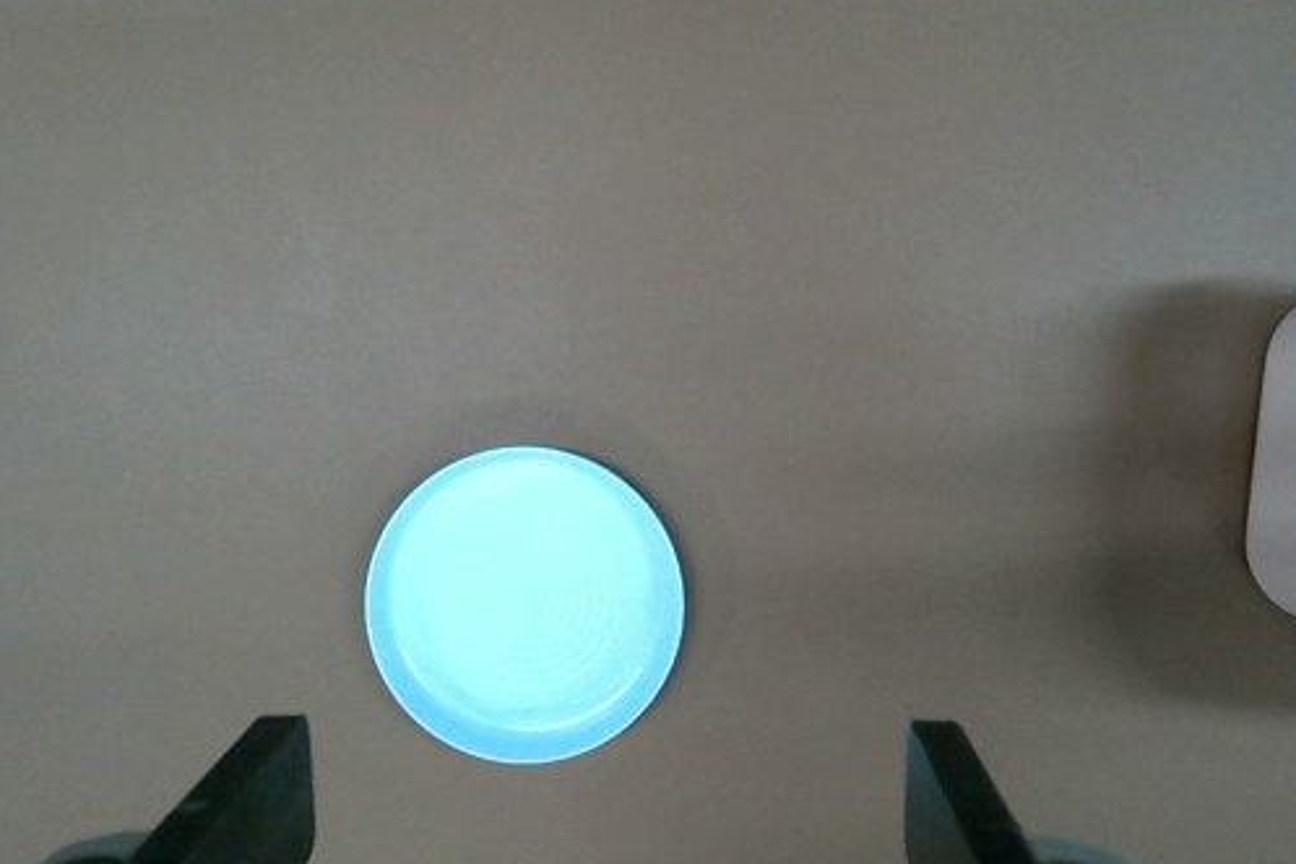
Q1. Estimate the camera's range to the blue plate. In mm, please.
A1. 602 millimeters

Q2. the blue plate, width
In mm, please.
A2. 188 millimeters

